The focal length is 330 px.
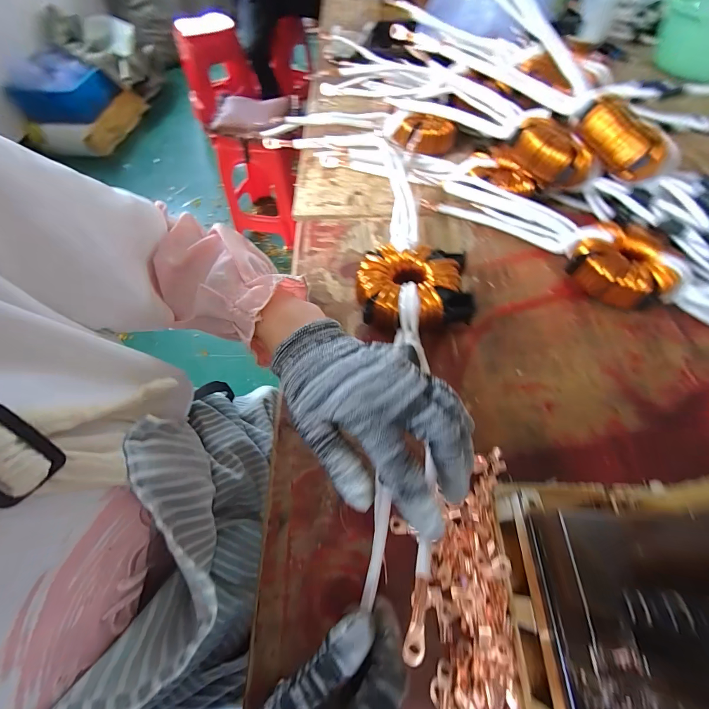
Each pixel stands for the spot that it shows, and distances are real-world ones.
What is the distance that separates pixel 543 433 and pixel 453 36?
2.210 feet

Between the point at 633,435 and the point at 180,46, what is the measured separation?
279.4 centimetres

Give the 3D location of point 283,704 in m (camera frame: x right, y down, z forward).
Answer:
(-0.037, 0.181, 0.169)

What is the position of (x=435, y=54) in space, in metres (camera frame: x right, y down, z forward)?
(0.144, -0.536, 0.581)

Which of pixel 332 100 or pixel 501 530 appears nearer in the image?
pixel 501 530

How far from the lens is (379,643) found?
192 mm

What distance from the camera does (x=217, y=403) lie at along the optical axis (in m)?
0.431

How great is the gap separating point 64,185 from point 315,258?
0.305 m

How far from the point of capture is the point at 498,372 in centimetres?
36.8

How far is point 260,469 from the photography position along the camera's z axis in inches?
15.06

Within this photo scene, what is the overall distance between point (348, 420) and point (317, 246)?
361 millimetres

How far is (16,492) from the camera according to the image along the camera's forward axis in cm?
12.9

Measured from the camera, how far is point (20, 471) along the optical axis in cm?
12.9

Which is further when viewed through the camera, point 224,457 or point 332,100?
point 332,100

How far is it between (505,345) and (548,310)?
0.084 m

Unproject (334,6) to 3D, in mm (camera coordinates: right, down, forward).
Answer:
(-82, -1399, 1307)

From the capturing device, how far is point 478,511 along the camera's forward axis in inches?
11.27

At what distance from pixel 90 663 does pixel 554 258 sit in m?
0.575

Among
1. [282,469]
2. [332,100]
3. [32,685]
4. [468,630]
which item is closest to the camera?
[32,685]

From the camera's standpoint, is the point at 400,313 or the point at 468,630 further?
the point at 400,313

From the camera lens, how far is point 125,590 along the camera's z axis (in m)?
0.172

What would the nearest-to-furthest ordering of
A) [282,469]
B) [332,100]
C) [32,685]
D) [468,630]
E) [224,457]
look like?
[32,685] → [468,630] → [282,469] → [224,457] → [332,100]

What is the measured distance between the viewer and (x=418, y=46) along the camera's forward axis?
1.971 ft
